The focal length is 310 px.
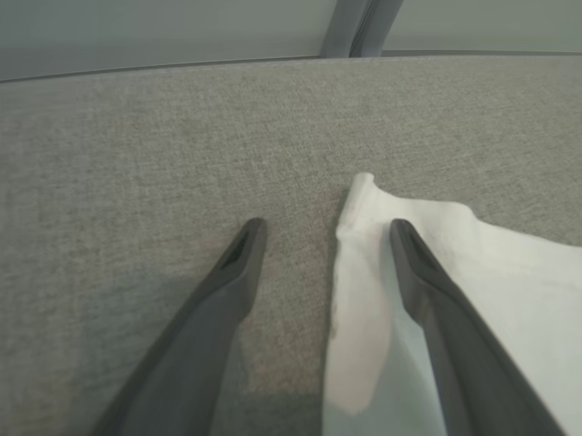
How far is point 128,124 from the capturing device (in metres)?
0.09

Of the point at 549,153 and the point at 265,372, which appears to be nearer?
the point at 265,372

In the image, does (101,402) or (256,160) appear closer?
(101,402)

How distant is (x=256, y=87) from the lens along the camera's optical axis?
0.353ft

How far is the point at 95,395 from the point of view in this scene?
68mm

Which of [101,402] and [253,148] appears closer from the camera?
[101,402]

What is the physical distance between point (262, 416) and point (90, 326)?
0.04 meters

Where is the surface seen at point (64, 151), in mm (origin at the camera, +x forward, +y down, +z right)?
(88, -18, -62)

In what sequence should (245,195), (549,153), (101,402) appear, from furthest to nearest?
(549,153) → (245,195) → (101,402)

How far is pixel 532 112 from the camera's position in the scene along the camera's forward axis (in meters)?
0.13

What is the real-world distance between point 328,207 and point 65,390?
7.7 cm

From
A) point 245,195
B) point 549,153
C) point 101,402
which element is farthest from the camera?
point 549,153

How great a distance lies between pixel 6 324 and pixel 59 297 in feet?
0.04

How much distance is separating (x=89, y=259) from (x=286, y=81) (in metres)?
0.08

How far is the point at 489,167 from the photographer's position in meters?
0.11

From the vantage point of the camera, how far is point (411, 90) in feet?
0.40

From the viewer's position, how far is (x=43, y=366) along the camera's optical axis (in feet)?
0.23

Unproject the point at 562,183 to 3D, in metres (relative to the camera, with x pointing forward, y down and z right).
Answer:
(0.118, -0.014, 0.113)

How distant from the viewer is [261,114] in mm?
103

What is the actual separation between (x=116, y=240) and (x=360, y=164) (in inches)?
2.96

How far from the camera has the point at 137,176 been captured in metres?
0.09

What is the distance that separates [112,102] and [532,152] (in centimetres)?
15.8

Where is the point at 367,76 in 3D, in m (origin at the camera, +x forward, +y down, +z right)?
(0.121, -0.057, 0.031)
